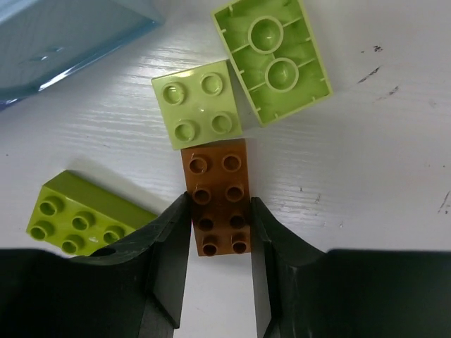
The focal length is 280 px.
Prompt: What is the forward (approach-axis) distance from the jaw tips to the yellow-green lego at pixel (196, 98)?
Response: 1.3 cm

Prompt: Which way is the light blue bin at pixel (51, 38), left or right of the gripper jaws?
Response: left

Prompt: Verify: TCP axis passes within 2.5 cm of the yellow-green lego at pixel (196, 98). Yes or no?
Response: no

